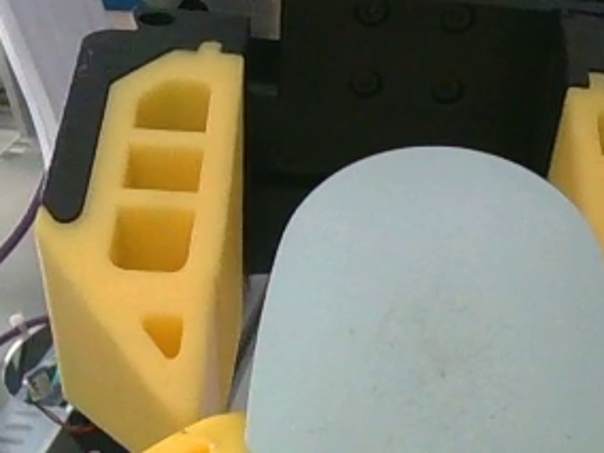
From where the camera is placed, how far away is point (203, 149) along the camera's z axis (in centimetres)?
12.7

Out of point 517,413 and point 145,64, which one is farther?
point 145,64

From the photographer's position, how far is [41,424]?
561 millimetres

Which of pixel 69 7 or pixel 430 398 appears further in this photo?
pixel 69 7

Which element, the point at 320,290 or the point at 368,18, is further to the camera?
the point at 368,18

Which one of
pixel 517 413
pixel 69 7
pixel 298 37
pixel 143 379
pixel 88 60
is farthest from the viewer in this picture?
pixel 69 7

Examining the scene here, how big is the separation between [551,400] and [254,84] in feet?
0.332

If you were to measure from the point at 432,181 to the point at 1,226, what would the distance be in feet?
2.308

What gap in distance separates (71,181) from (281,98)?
54 millimetres

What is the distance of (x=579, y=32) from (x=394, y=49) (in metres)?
0.035

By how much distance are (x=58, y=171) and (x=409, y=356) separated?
62 mm

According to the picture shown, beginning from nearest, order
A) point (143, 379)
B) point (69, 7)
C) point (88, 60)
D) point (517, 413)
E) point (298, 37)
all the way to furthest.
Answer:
1. point (517, 413)
2. point (143, 379)
3. point (88, 60)
4. point (298, 37)
5. point (69, 7)

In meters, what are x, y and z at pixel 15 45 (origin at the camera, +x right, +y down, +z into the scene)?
(-0.152, -0.098, 0.468)

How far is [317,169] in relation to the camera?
0.173 m

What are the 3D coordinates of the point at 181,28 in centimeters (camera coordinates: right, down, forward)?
(-2.0, -3.3, 14.1)

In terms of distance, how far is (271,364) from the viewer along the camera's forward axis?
8.8 cm

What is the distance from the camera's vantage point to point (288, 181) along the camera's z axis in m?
0.175

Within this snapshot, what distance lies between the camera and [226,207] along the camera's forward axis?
122mm

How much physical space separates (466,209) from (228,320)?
4.2 cm

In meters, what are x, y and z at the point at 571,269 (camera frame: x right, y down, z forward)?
(0.031, 0.005, 0.093)

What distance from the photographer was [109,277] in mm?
115

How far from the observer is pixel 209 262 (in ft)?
0.384

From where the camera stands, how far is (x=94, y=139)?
4.98 inches
